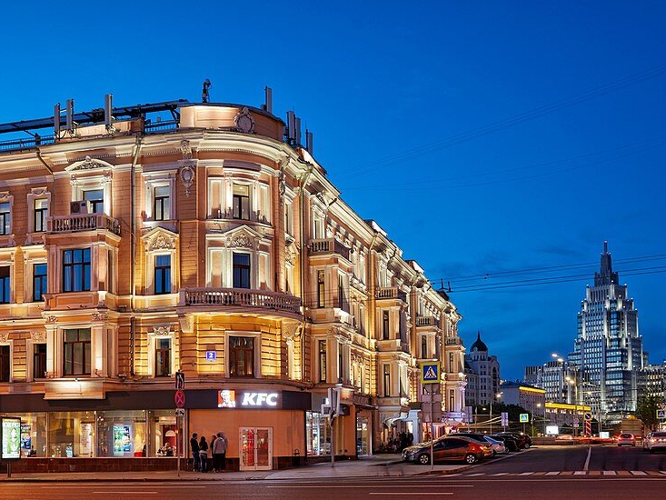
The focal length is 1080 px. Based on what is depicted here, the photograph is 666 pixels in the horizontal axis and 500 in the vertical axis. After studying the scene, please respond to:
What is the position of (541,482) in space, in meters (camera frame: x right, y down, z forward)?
(5.90, 6.59, 30.66)

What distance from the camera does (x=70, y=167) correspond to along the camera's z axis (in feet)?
162

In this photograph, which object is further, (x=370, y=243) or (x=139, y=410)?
(x=370, y=243)

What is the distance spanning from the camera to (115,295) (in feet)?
159

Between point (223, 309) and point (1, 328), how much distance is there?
37.1 feet

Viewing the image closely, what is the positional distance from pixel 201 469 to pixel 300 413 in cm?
696

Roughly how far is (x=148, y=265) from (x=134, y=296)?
1.58 metres

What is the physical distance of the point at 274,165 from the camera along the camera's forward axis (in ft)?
165

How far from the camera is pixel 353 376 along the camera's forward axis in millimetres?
64715

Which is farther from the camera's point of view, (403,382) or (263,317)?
(403,382)

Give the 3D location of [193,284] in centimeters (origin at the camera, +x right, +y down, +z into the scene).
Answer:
(-621, 151, 4769)

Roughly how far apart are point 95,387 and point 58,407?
2315mm

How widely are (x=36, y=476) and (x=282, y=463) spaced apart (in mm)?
10744

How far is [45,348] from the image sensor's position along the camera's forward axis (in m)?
49.2

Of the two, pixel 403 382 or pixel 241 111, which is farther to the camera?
pixel 403 382

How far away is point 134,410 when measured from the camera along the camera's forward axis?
47867mm

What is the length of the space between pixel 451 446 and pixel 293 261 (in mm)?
11755

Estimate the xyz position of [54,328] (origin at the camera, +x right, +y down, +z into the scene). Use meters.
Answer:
(-12.44, 3.50, 47.84)

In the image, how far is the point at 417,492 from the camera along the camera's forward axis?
2749 cm

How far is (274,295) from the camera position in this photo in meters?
48.1

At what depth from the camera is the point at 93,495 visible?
27626 mm
